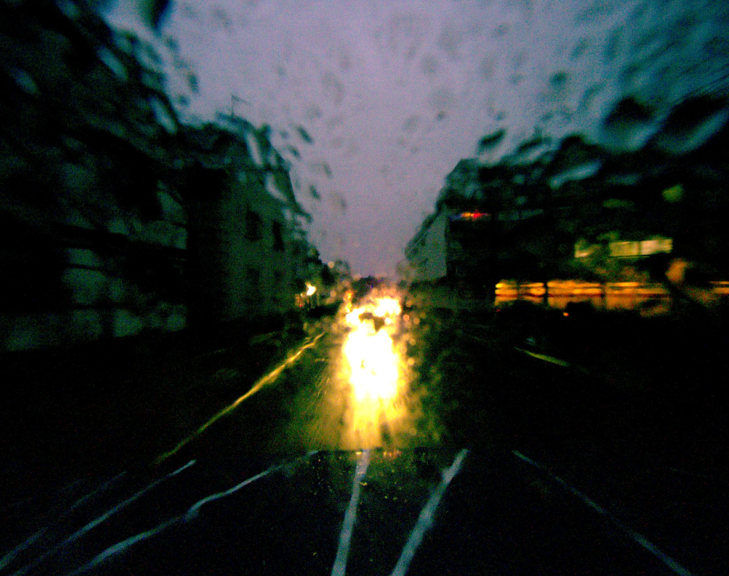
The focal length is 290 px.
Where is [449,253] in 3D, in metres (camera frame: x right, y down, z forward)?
(7.22, -2.87, 24.95)

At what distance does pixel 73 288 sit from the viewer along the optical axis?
231 inches

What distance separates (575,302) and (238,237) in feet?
81.2

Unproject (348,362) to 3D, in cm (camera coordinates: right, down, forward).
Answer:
(-45, 211, 813)

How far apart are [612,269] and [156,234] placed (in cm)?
2643

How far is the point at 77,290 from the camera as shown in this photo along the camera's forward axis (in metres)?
5.94

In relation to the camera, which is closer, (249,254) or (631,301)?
(249,254)

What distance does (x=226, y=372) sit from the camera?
6.88 metres

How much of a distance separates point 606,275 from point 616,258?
76.6 inches

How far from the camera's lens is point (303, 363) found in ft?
27.3

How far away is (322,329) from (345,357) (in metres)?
8.73

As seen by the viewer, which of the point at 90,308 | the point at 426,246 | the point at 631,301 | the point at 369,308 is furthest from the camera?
the point at 426,246

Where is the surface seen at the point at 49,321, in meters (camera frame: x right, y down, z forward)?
(-5.77, 0.62, 5.36)

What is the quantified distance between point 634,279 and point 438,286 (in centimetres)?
1579

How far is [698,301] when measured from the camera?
17367mm

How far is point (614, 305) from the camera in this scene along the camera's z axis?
1846 centimetres

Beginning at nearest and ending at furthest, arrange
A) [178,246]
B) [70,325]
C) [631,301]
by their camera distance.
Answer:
[70,325] → [178,246] → [631,301]

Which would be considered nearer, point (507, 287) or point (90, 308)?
point (90, 308)

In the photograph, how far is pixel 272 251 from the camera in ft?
47.6

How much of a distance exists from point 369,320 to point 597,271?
1711 centimetres

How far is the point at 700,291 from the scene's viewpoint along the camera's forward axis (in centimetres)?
1992

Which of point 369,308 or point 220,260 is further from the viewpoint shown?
point 369,308

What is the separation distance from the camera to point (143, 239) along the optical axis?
7.44m
